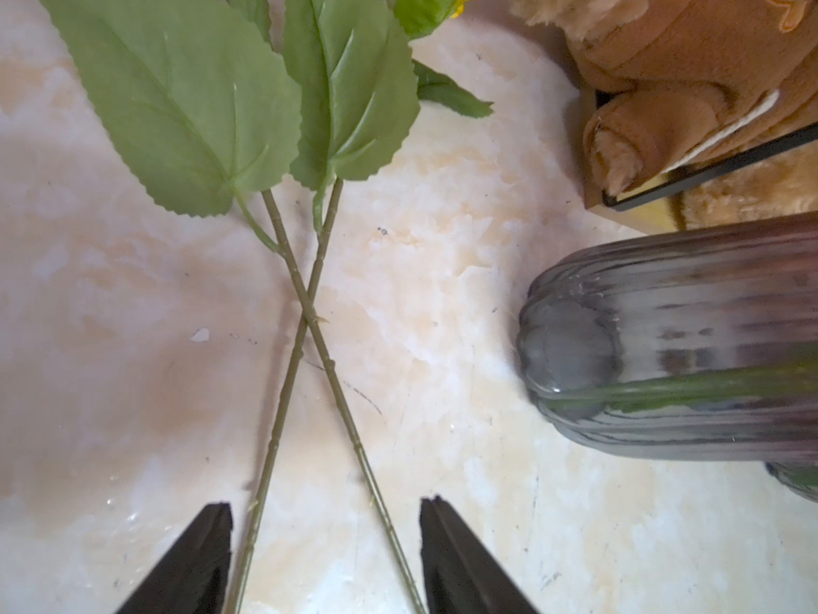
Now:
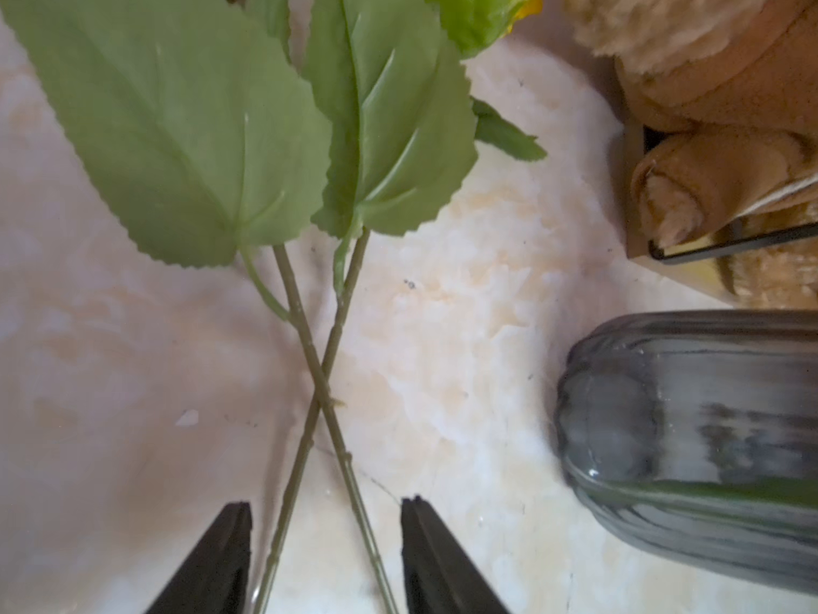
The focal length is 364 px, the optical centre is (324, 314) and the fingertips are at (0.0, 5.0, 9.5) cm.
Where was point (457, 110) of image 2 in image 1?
[403, 73]
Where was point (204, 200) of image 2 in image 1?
[205, 157]
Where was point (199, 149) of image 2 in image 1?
[200, 115]
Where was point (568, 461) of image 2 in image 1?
[531, 380]
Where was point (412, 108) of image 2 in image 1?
[370, 76]
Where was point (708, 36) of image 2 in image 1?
[627, 2]
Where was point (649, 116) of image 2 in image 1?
[597, 79]
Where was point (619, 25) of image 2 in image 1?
out of view
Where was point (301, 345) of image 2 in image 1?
[291, 277]
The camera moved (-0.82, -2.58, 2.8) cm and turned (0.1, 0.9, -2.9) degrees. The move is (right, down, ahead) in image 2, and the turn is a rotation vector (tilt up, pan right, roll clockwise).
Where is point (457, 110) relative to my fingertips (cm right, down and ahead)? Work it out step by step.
Match in image 1: (403, 73)
Lens distortion: small
Without the rotation = (403, 73) rotated by (-0.1, -0.9, 2.9) degrees = (409, 79)
Shift in x = 409 - 457 = -48 px
Pixels from centre = 409 - 324 = 85 px
Depth = (focal length * move right - pixels from centre * move ahead) / shift = (364 * (-0.82) - 85 * 2.8) / (-48) = (-298.48 - 238) / (-48) = -536.48 / (-48) = 11.2 cm
Right of the camera ~ 4.1 cm
Down from the camera ~ -5.9 cm
Offset = (right, down, depth) - fingertips = (4.1, -5.9, 11.2) - (0.0, 5.0, 9.5) = (4.1, -10.9, 1.7) cm
Between the fingers? no
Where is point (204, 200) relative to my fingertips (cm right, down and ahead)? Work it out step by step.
Match in image 1: (205, 157)
Lens distortion: small, but non-square pixels can throw off triangulation
Depth ~ 10.8 cm
Right of the camera ~ -3.6 cm
Down from the camera ~ -3.2 cm
Offset = (right, down, depth) - fingertips = (-3.6, -3.2, 10.8) - (0.0, 5.0, 9.5) = (-3.6, -8.2, 1.3) cm
Between the fingers? no
